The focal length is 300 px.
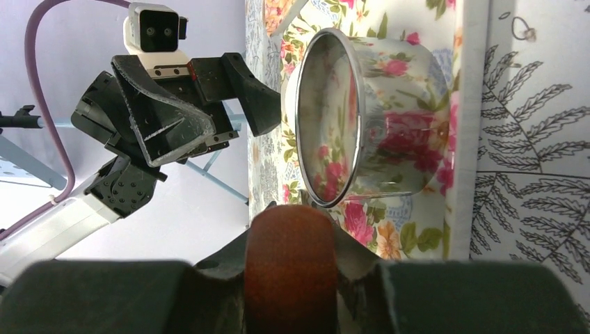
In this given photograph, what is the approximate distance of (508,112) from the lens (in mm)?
85

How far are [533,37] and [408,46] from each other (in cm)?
4.3

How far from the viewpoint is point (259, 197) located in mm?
567

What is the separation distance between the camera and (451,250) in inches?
3.95

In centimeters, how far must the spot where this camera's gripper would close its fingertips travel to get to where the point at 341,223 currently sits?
5.2

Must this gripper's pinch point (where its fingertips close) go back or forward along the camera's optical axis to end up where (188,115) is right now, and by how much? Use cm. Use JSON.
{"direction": "forward", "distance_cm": 8.9}

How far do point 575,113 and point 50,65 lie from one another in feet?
2.866

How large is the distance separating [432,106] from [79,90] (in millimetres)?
812

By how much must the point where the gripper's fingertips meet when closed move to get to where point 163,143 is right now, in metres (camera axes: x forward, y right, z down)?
(0.114, -0.117, -0.042)

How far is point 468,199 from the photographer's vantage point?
3.79 inches

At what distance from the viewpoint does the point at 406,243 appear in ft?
0.420

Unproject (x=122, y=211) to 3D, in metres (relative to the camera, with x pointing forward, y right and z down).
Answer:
(0.380, -0.224, 0.052)

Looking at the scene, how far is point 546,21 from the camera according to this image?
0.075 m

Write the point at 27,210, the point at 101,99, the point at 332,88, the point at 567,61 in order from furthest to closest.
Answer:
the point at 27,210
the point at 101,99
the point at 332,88
the point at 567,61

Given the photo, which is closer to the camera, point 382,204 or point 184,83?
point 382,204

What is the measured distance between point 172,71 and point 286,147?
5.60 inches

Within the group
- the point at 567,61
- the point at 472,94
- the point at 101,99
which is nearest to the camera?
the point at 567,61

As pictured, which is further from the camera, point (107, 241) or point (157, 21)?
point (107, 241)

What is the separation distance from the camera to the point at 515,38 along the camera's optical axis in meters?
0.082

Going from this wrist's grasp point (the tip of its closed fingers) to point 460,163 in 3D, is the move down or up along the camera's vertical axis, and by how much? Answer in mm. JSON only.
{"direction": "up", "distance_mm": 21}

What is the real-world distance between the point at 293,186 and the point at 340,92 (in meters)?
0.183

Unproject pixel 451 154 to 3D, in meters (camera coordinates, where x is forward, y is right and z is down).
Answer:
(0.098, 0.050, -0.005)

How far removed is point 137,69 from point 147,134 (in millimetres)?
57

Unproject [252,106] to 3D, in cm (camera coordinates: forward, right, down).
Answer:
(32.5, -4.9, -6.9)

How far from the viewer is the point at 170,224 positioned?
81.3cm

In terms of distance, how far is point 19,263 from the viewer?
1.238 feet

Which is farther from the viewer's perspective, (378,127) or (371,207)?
(371,207)
